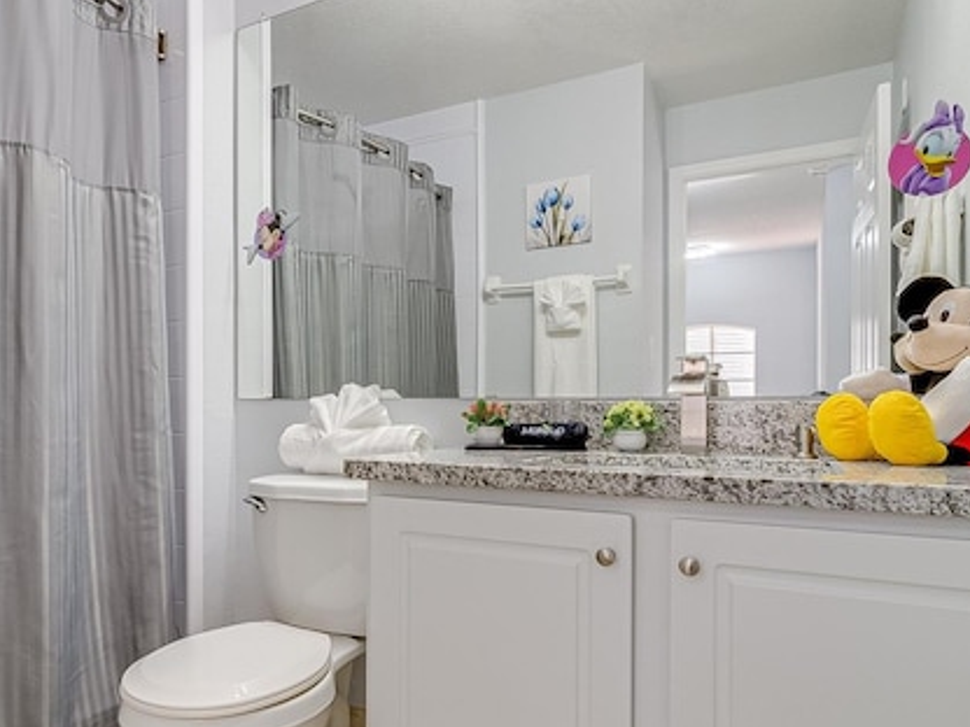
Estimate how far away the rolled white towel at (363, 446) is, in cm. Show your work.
Edge pixels: (308, 451), (431, 445)
Actual span ≈ 30.0 cm
Apparent span = √((431 − 308)² + (451 − 445)²) = 123 px
Focal length ≈ 690 px
Distance = focal length × actual span ÷ apparent span = 690 × 30.0 ÷ 123 = 168.3 cm
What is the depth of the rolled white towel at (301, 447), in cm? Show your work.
Edge pixels: (298, 422), (298, 471)
Actual span ≈ 12.6 cm
Apparent span = 471 − 422 = 49 px
Distance = focal length × actual span ÷ apparent span = 690 × 12.6 ÷ 49 = 177.4 cm
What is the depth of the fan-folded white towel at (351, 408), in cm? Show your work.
Edge pixels: (308, 404), (394, 395)
Actual span ≈ 21.7 cm
Apparent span = √((394 − 308)² + (404 − 395)²) = 86 px
Distance = focal length × actual span ÷ apparent span = 690 × 21.7 ÷ 86 = 174.1 cm
